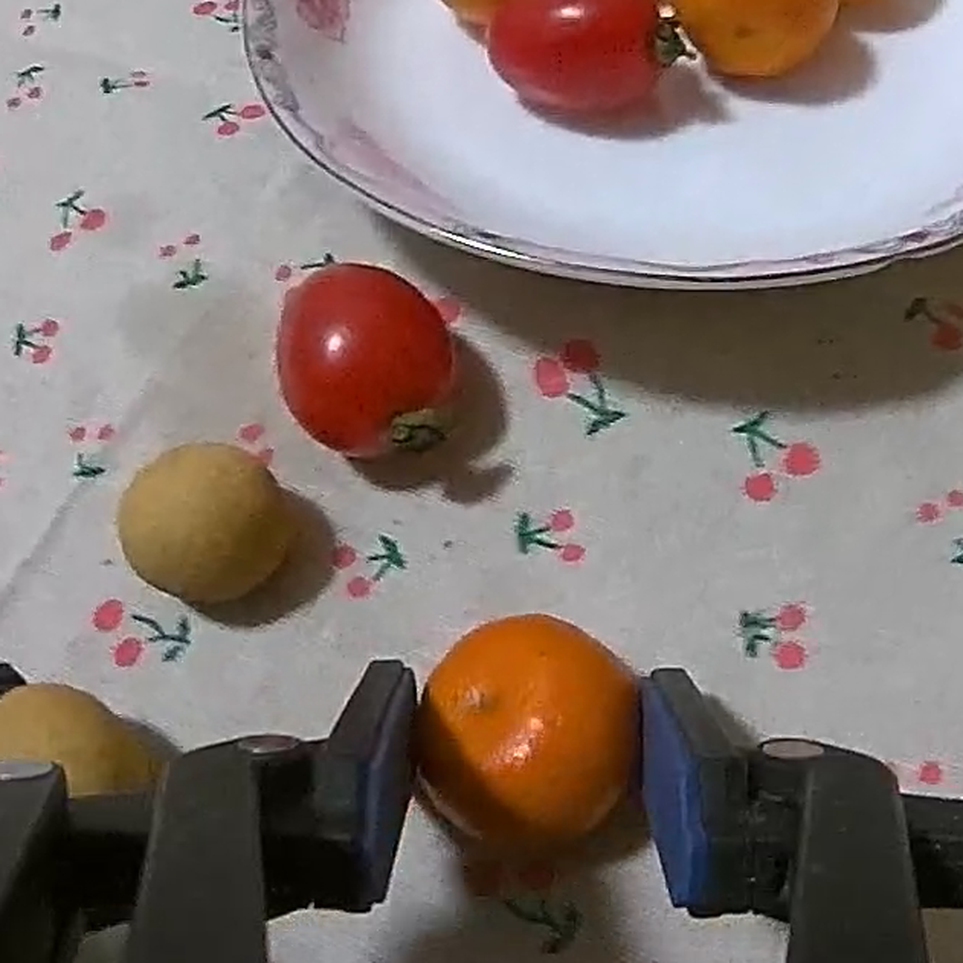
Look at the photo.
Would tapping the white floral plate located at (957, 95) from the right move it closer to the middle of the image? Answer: yes
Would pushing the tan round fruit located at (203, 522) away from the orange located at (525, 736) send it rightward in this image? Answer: no
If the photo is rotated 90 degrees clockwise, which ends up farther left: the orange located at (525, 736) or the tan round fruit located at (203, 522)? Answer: the orange
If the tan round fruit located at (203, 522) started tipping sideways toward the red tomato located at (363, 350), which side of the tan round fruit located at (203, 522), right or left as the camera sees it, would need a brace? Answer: right
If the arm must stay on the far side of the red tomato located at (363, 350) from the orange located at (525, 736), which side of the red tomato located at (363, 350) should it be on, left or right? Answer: left
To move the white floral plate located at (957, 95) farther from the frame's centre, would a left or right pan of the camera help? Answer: left
